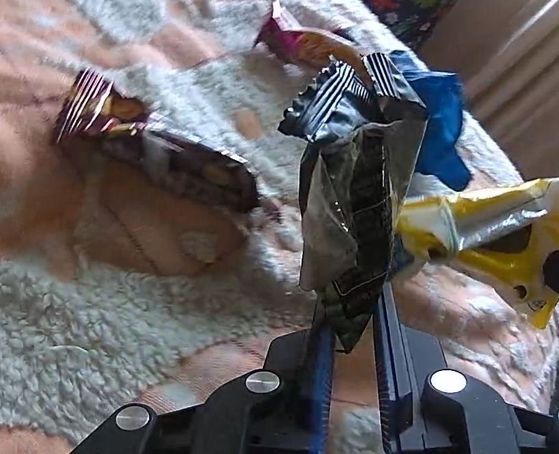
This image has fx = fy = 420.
(1) At what distance from the camera does the spot at pixel column 251, row 105 appear, in mm? Tell me briefly.
Solution: Roughly 181 mm from the viewpoint.
(2) Distance to the spot at pixel column 121, row 29 exceeds distance to the spot at pixel column 51, row 79 by how much, in mm? Tell me briefly.
Solution: It's 35 mm deeper.
(3) Verify: the spot at pixel column 482, row 201 has smaller depth from the camera than the spot at pixel column 116, row 122.
Solution: Nope
